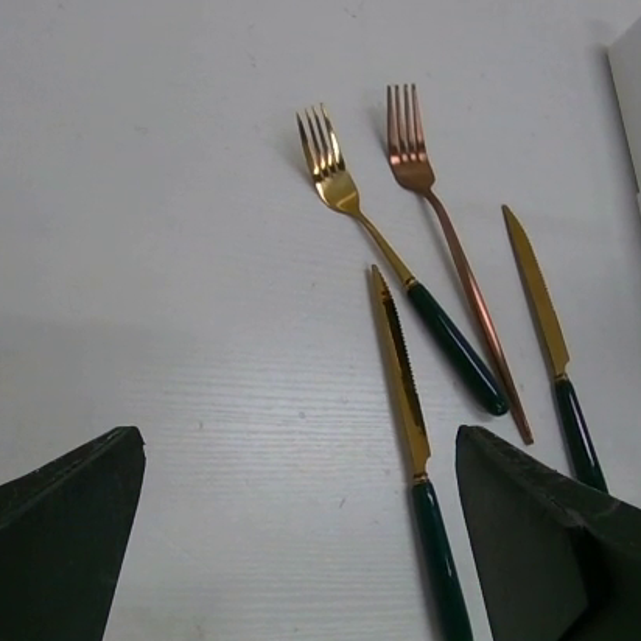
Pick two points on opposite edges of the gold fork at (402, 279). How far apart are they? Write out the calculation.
Physical span: about 18.5 cm
Endpoints: (298, 113), (476, 398)
Span in the image = sqrt((476 - 298)^2 + (398 - 113)^2) = 336 px
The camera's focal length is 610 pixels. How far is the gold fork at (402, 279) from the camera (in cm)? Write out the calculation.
Depth = focal length * physical span / span in the image = 610 * 18.5 / 336 = 33.6 cm
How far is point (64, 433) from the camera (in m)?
0.248
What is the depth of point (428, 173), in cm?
35.5
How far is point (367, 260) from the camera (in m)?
0.327
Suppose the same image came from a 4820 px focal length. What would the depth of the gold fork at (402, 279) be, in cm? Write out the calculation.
Depth = focal length * physical span / span in the image = 4820 * 18.5 / 336 = 265.4 cm
